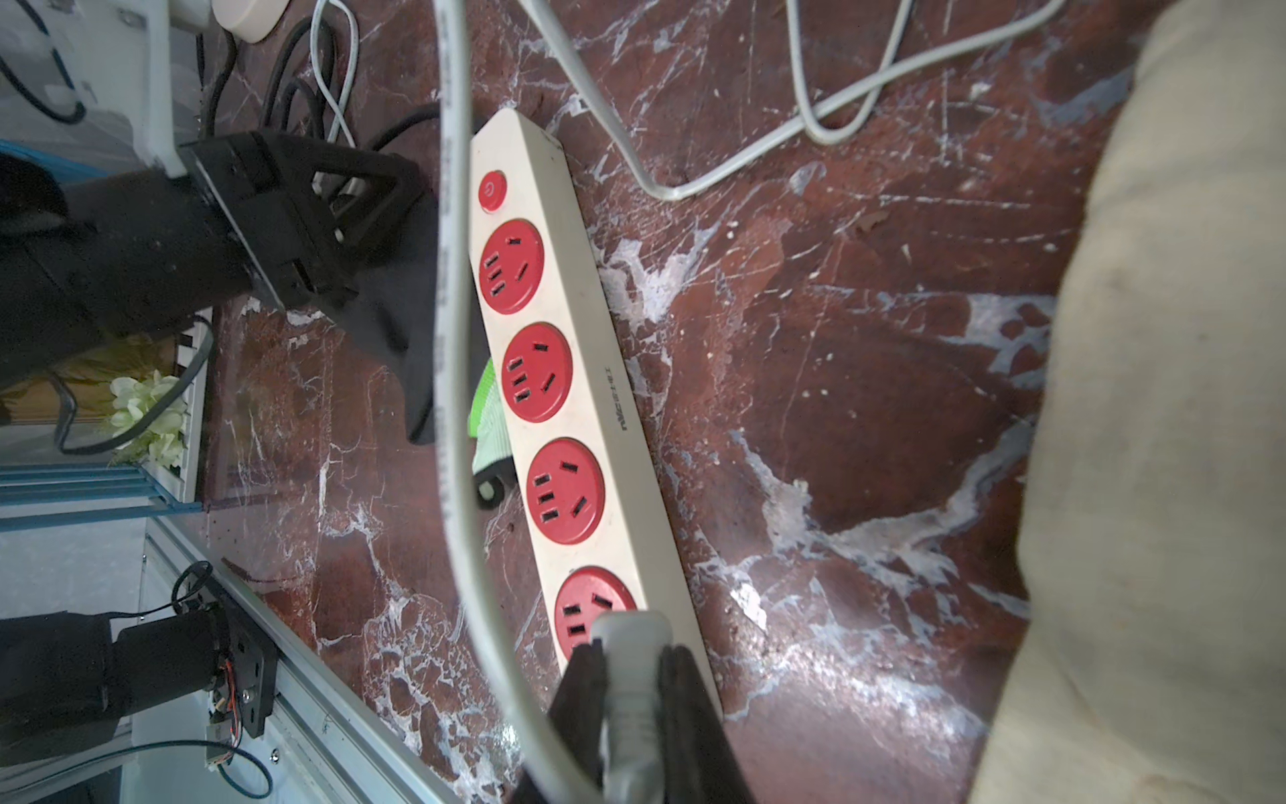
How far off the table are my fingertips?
7.7 centimetres
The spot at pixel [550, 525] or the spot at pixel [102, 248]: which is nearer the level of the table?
The spot at pixel [550, 525]
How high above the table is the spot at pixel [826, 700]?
0.0 centimetres
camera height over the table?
15.9 centimetres
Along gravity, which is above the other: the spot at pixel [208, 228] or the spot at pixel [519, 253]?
The spot at pixel [208, 228]
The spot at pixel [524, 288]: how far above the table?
3.1 centimetres
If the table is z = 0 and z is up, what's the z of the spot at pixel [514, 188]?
2.9 centimetres
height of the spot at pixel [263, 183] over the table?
8.3 centimetres
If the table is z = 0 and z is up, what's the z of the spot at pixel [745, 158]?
0.0 centimetres
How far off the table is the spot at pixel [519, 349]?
3.0 centimetres
